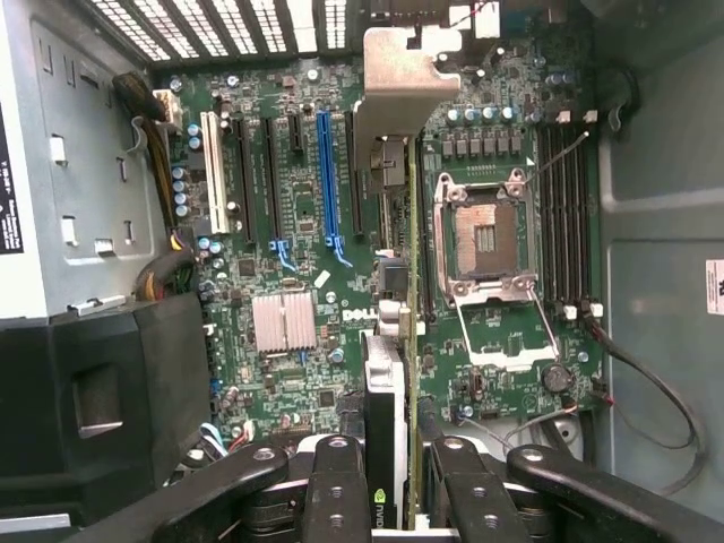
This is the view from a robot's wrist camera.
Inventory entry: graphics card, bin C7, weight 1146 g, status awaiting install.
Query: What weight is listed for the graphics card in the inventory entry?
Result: 1146 g
Query: How far into the scene is the spot at (x=103, y=396), counting from the camera? Use a full sentence.
Result: The range from the camera to the spot at (x=103, y=396) is 21.0 cm.
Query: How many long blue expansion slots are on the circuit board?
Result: One
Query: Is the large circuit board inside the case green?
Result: Yes, the large circuit board is green.
Query: What's the distance from my viewpoint to the empty CPU socket at (x=487, y=238)? Use a full sentence.
Result: In this image, the depth of the empty CPU socket at (x=487, y=238) is roughly 34.1 cm.
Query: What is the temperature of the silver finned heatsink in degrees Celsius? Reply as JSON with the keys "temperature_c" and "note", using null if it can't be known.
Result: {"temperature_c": null, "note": "The heatsink's temperature can't be told from a photo."}
Query: The gpu at (x=387, y=386) is how far from the camera? Use a full sentence.
Result: The estimated depth of the gpu at (x=387, y=386) from the camera is 12.7 cm.
